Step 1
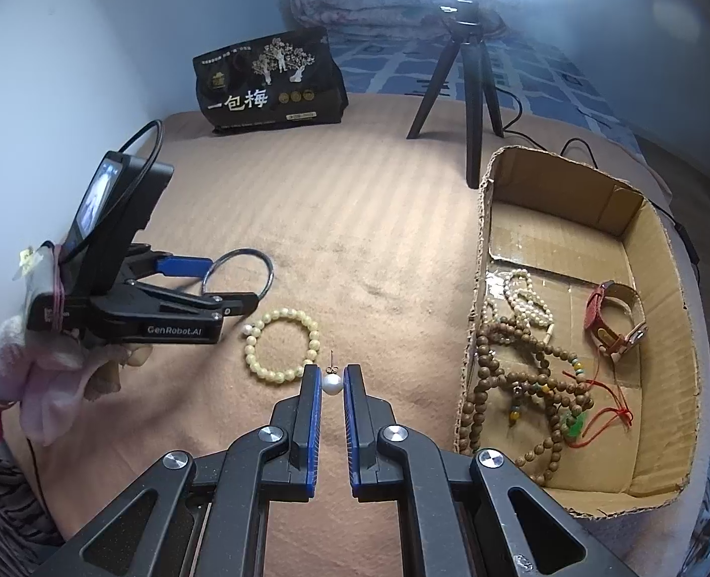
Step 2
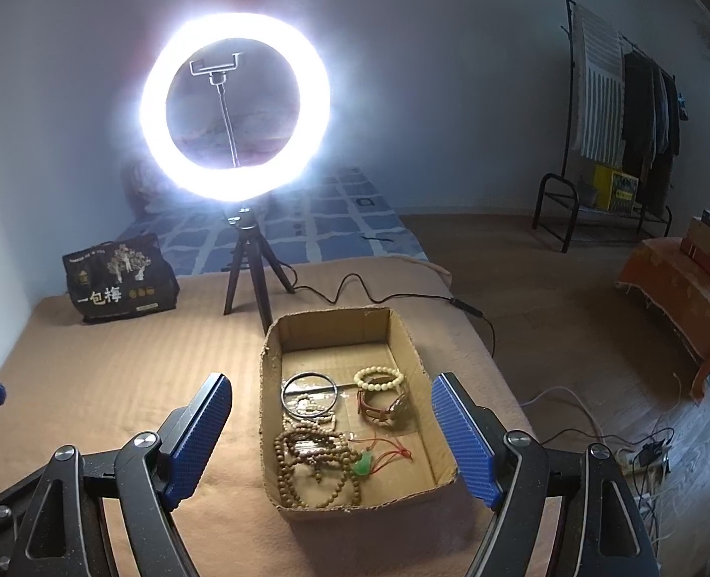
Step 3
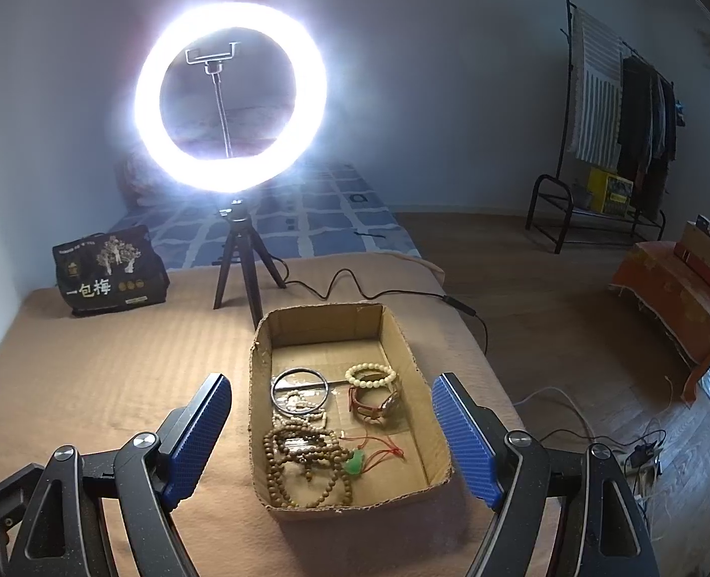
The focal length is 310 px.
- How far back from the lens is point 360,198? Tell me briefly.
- Approximately 104.0 centimetres.
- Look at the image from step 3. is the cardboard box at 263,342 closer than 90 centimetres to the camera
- yes
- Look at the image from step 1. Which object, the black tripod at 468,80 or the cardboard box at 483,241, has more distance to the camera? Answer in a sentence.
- The black tripod is more distant.
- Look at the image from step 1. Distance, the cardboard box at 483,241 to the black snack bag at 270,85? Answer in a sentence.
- I'd say 39.4 centimetres.
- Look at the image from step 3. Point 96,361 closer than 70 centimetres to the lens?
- yes
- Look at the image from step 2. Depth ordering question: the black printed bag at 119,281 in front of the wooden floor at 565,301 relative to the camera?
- yes
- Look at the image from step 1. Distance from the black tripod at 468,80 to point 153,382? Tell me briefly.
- Straight line: 41.4 centimetres.
